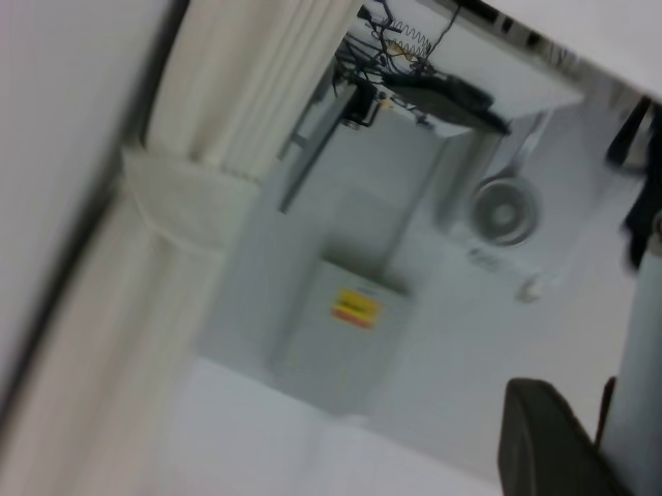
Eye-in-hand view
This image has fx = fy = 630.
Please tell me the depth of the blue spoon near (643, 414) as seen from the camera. About 11.1 cm from the camera.
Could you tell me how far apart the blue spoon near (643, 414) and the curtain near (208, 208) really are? They're about 72.0 cm apart.
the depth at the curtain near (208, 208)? The depth is 79.7 cm.
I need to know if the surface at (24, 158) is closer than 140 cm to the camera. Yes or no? yes
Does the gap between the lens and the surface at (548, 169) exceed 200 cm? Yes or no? yes
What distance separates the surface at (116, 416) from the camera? About 82.9 cm.
